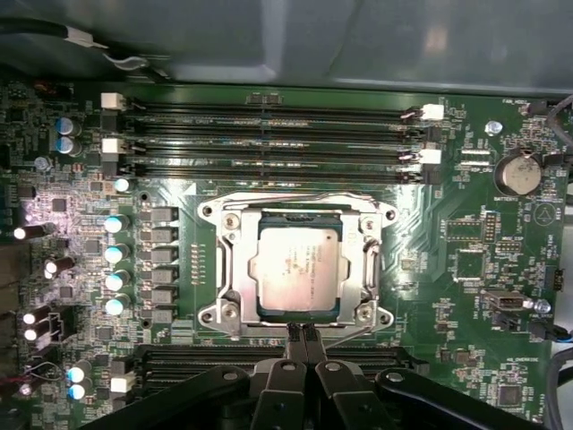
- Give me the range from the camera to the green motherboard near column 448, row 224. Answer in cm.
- Approximately 18.9 cm.
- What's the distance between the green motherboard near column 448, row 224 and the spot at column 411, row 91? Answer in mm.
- Close to 72 mm.
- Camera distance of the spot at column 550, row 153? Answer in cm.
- Estimated at 18.7 cm.
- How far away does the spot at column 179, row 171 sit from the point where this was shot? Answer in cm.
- 18.0 cm from the camera.
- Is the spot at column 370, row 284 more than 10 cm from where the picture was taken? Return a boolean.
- true
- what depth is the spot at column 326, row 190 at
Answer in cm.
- 18.3 cm from the camera.
